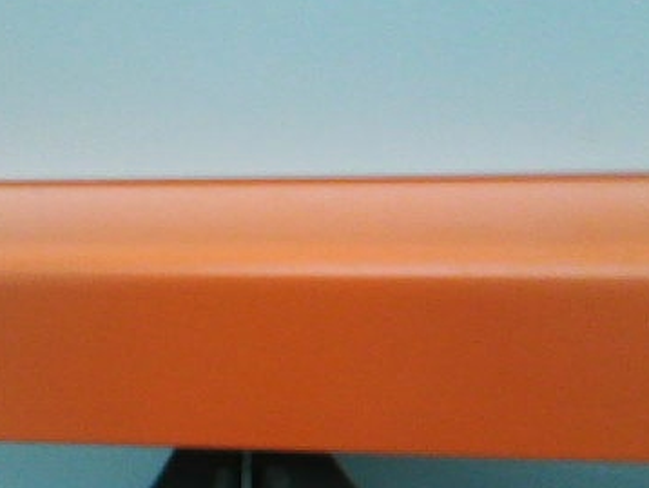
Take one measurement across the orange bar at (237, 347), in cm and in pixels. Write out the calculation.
Real size ≈ 3.0 cm
Edge pixels: (237, 182), (237, 445)
Size in pixels = 445 - 182 = 263 px
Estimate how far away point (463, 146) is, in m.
0.097
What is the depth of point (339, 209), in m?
0.095
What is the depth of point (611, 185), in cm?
9.7
